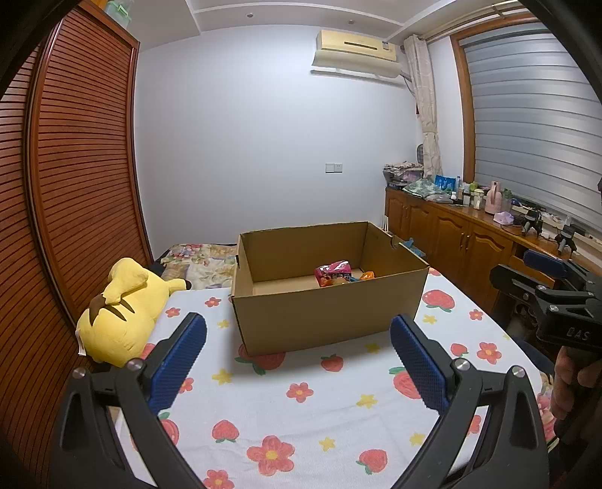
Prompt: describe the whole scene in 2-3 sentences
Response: A gripper faces an open cardboard box on a white cloth printed with strawberries, flowers and stars, with a yellow plush toy to the left. Behind it are a plain white wall with an air conditioner, a louvered wooden door on the left, and a cluttered wooden cabinet under a window with blinds on the right. A hand holding another black device shows at the right edge.

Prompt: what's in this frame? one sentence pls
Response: An open cardboard box with a few colorful packets inside sits on a surface covered with a strawberry-and-flower print cloth, with gripper jaws in the foreground.

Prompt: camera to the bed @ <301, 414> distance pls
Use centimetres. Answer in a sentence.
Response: The distance between the camera and the bed @ <301, 414> comes out to 24.1 cm.

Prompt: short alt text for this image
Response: Gripper facing open cardboard box in a room

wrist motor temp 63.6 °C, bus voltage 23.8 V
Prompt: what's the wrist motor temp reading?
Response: The wrist motor temp is 63.6 °C.

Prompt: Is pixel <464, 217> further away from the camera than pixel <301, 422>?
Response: Yes

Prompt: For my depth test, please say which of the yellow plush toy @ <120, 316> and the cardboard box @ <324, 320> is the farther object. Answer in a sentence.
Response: Comparing the cardboard box @ <324, 320> and the yellow plush toy @ <120, 316>, the more distant object is the yellow plush toy.

